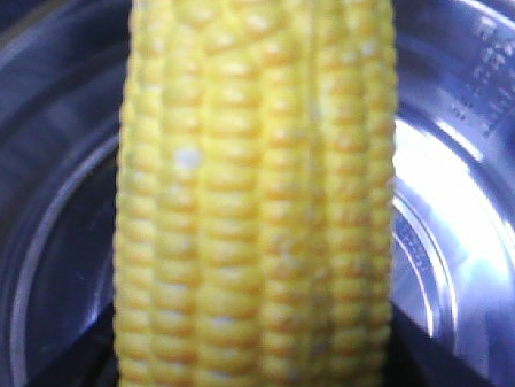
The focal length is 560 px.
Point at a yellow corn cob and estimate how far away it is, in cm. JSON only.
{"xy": [255, 196], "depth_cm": 7.8}
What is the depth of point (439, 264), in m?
0.214
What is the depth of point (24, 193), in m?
0.187
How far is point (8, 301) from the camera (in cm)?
18.7
